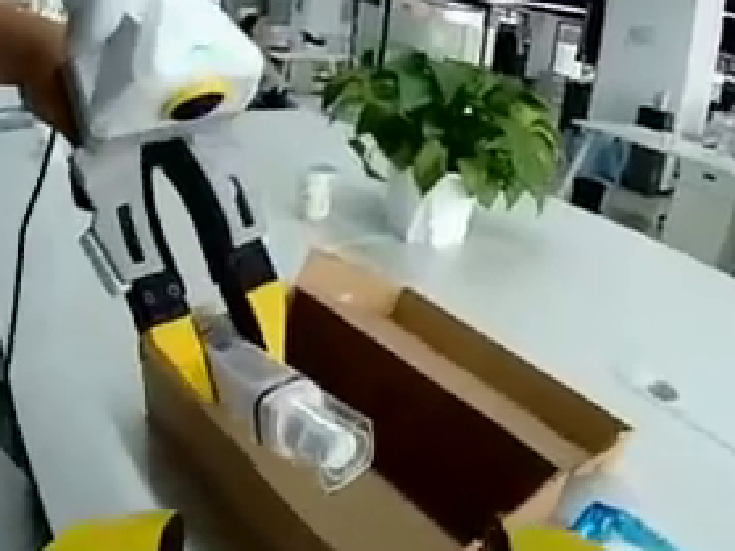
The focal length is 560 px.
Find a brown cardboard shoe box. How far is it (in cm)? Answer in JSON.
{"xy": [480, 431], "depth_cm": 36.3}
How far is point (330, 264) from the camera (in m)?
0.537
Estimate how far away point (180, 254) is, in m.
0.764
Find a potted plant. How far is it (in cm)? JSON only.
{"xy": [462, 135], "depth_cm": 77.9}
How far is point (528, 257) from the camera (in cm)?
90.3
